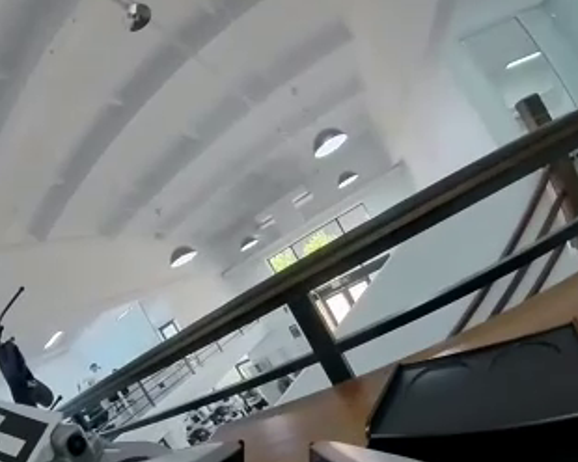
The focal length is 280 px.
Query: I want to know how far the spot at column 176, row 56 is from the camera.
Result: About 296.0 cm from the camera.
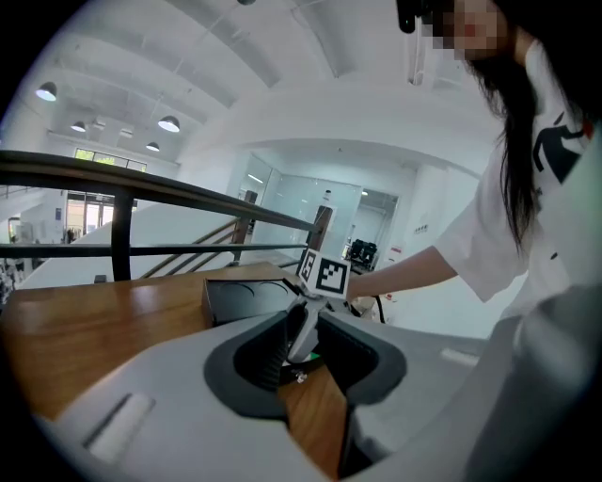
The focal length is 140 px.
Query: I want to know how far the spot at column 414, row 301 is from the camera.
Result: About 125.3 cm from the camera.
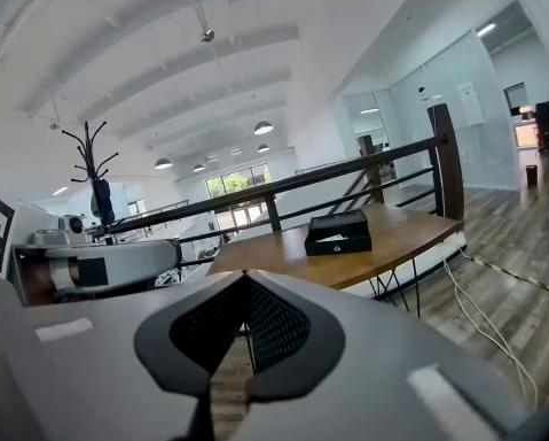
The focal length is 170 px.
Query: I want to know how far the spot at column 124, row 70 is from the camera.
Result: About 172.1 cm from the camera.
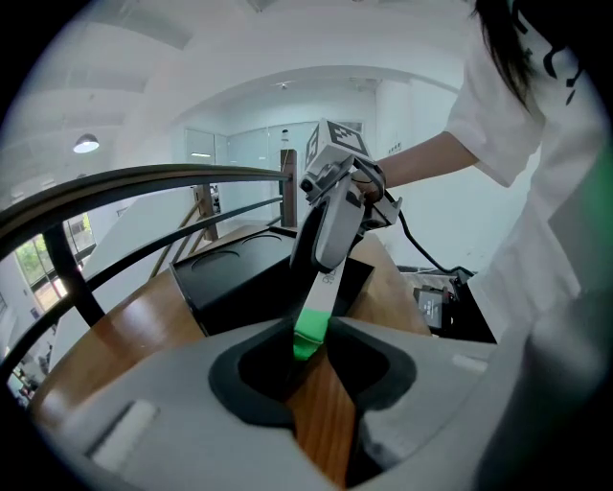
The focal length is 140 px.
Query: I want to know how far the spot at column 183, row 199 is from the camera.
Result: About 167.4 cm from the camera.
